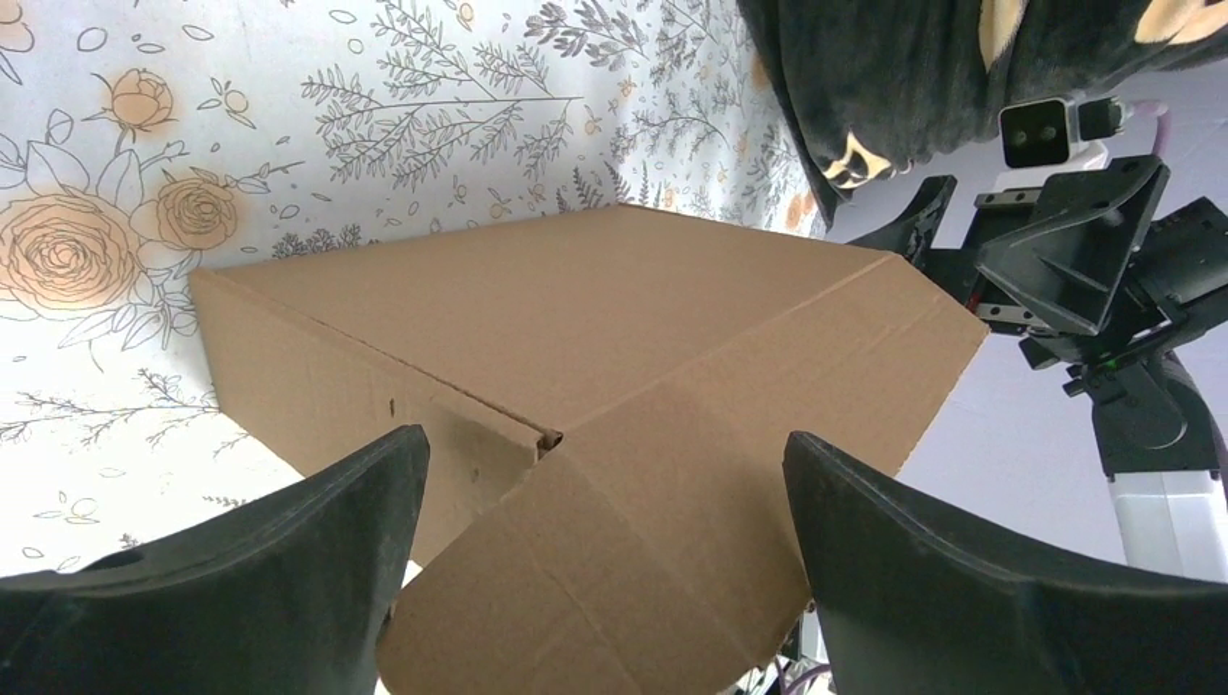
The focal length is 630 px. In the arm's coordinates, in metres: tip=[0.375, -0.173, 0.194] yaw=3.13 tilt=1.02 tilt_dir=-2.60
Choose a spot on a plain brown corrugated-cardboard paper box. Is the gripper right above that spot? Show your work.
Plain brown corrugated-cardboard paper box: pixel (607, 346)
Spot straight below the gripper: (607, 432)
Offset right in the picture ≈ 0.031 m
Offset up in the picture ≈ 0.006 m
Picture right, in the arm's axes = (cos(yaw), sin(yaw)) = (cos(3.13), sin(3.13)) = (-1.000, 0.012)
Picture up, in the arm's axes = (-sin(yaw), cos(yaw)) = (-0.012, -1.000)
Move = offset right * picture right + offset up * picture up = 0.031 * (-1.000, 0.012) + 0.006 * (-0.012, -1.000) = (-0.031, -0.006) m
Goal = tip + move = (0.375, -0.173) + (-0.031, -0.006) = (0.344, -0.179) m
Length of the move = sqrt((-0.031)^2 + (-0.006)^2) = 0.032 m
Lined up (within 0.02 m)? 0.032 >= 0.02, so no
